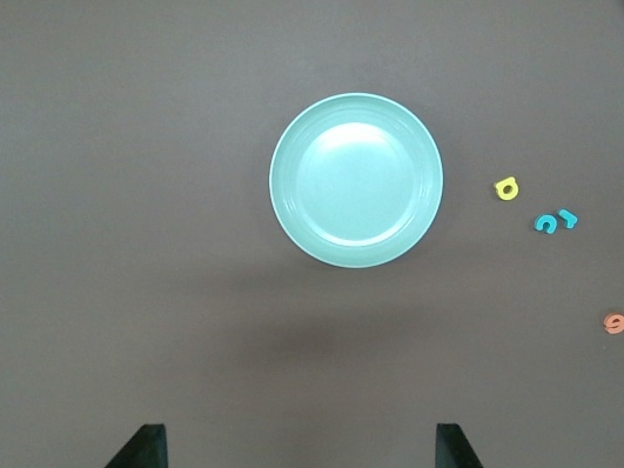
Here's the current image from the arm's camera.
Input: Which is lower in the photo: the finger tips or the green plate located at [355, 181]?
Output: the finger tips
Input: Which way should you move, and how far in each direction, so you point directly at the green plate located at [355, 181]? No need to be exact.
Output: 1 in to the right, 5 in up
